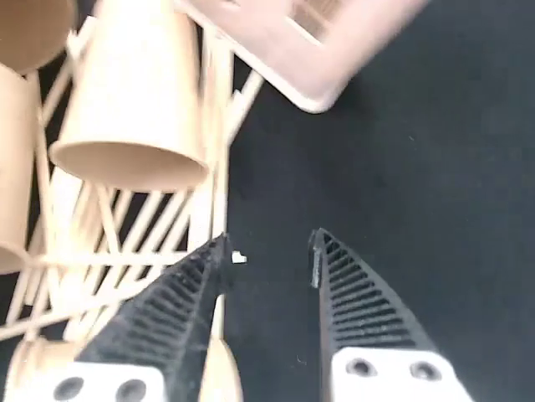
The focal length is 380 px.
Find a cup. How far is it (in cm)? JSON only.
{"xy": [138, 110], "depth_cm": 16.5}
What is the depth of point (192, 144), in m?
0.180
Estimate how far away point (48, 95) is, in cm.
22.8
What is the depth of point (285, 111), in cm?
26.1
